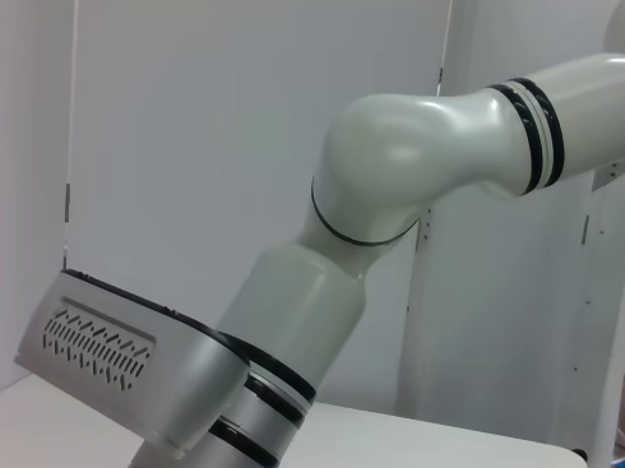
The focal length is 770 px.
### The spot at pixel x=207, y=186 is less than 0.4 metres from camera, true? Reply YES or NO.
NO

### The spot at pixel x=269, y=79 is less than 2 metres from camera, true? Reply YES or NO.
YES

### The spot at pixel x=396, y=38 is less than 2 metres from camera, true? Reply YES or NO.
YES

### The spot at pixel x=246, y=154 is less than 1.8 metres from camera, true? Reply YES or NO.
YES

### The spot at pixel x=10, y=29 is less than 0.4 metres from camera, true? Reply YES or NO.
NO

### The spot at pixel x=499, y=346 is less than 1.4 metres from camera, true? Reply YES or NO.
YES

